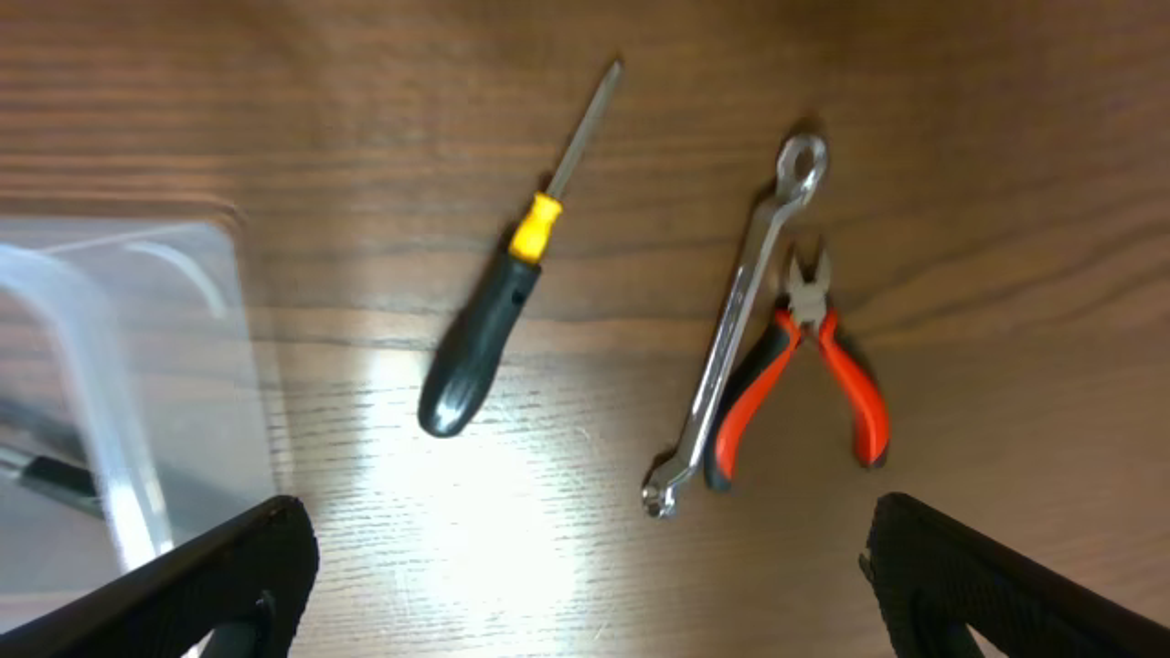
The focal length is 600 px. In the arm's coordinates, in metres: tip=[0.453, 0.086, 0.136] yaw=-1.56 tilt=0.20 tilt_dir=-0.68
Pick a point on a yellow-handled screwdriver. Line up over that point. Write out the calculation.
Yellow-handled screwdriver: at (461, 375)
Where the gripper would land: (535, 315)
Error right in the image: about -0.028 m
Error up in the image: about -0.018 m
Image right, in the arm's axes = (cos(yaw), sin(yaw)) = (cos(-1.56), sin(-1.56)) = (0.011, -1.000)
Image up, in the arm's axes = (-sin(yaw), cos(yaw)) = (1.000, 0.011)
Move = error right * image right + error up * image up = -0.028 * (0.011, -1.000) + (-0.018) * (1.000, 0.011) = (-0.018, 0.028) m
Target = tip + move = (0.453, 0.086) + (-0.018, 0.028) = (0.435, 0.114) m
Distance to move = sqrt((-0.018)^2 + 0.028^2) = 0.033 m
Lined up before the move (within 0.02 m)? 0.033 >= 0.02, so no
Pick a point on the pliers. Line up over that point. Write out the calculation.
Pliers: at (807, 313)
Where the gripper would land: (535, 315)
Error right in the image: about 0.107 m
Error up in the image: about 0.001 m
Image right, in the arm's axes = (cos(yaw), sin(yaw)) = (cos(-1.56), sin(-1.56)) = (0.011, -1.000)
Image up, in the arm's axes = (-sin(yaw), cos(yaw)) = (1.000, 0.011)
Move = error right * image right + error up * image up = 0.107 * (0.011, -1.000) + 0.001 * (1.000, 0.011) = (0.002, -0.107) m
Target = tip + move = (0.453, 0.086) + (0.002, -0.107) = (0.455, -0.021) m
Distance to move = sqrt(0.002^2 + (-0.107)^2) = 0.107 m
Lined up before the move (within 0.02 m)? 0.107 >= 0.02, so no
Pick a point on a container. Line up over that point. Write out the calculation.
Container: at (128, 359)
Where the gripper would land: (535, 315)
Error right in the image: about -0.153 m
Error up in the image: about -0.013 m
Image right, in the arm's axes = (cos(yaw), sin(yaw)) = (cos(-1.56), sin(-1.56)) = (0.011, -1.000)
Image up, in the arm's axes = (-sin(yaw), cos(yaw)) = (1.000, 0.011)
Move = error right * image right + error up * image up = -0.153 * (0.011, -1.000) + (-0.013) * (1.000, 0.011) = (-0.015, 0.153) m
Target = tip + move = (0.453, 0.086) + (-0.015, 0.153) = (0.438, 0.239) m
Distance to move = sqrt((-0.015)^2 + 0.153^2) = 0.154 m
Lined up before the move (within 0.02 m)? 0.154 >= 0.02, so no
